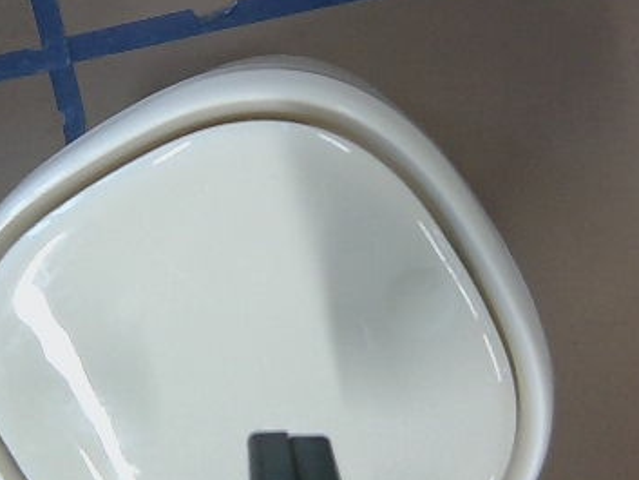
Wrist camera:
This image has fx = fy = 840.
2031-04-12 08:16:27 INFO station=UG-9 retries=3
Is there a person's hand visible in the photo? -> No, no hand can be seen in the photo.
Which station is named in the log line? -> UG-9
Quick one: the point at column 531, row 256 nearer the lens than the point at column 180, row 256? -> No
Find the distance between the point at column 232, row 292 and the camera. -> I'd estimate 18.3 centimeters.
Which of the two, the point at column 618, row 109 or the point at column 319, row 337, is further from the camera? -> Farther: the point at column 618, row 109
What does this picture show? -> It shows a close view of a shiny white object with rounded corners on a brown surface, with strips of blue tape at the upper left and dark gripper tips at the bottom edge.
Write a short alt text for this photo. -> A glossy white rounded object with a raised rim rests on a brown surface marked with blue tape.
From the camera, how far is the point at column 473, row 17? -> About 29.8 centimeters from the camera.
